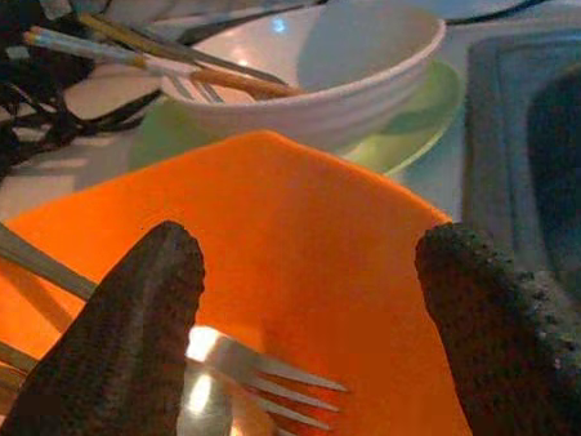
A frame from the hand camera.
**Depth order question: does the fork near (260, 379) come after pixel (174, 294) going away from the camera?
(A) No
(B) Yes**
B

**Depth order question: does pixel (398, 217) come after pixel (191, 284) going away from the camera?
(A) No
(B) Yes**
B

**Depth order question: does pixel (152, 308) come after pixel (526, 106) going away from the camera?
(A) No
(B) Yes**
A

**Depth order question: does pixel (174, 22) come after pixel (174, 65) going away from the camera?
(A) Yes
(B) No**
A

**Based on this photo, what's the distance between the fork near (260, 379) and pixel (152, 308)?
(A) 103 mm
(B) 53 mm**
A

